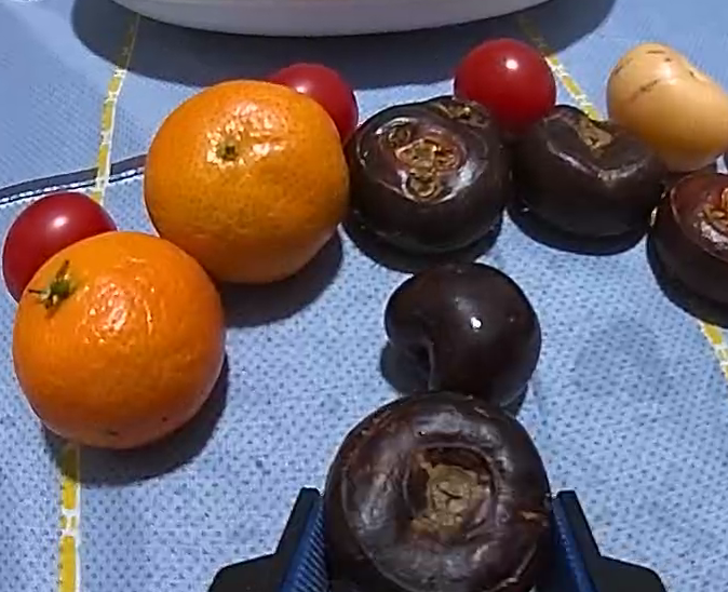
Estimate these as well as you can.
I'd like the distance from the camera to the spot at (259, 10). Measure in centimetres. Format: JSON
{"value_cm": 19.6}
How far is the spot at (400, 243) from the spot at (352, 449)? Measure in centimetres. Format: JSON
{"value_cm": 6.1}
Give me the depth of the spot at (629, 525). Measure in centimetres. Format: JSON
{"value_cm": 12.1}
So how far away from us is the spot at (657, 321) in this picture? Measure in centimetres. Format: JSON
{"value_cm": 15.2}
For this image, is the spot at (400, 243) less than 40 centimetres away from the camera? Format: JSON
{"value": true}
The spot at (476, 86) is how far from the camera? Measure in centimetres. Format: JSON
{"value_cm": 17.7}
